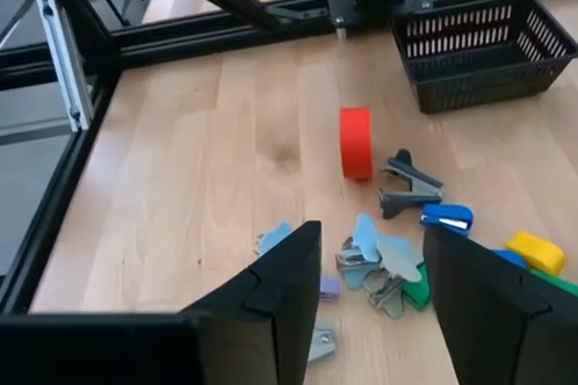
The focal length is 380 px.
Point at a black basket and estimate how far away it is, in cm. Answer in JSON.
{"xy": [486, 50], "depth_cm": 42.6}
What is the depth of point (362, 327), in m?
0.26
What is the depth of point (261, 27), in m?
0.47
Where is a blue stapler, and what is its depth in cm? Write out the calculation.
Pixel: (448, 215)
Endpoints: (422, 209), (471, 223)
Apparent span = √((471 - 422)² + (223 - 209)²) = 51 px
Physical span ≈ 3.8 cm
Depth = focal length · physical span / apparent span = 380 · 3.8 / 51 = 28.3 cm
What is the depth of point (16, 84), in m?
0.49
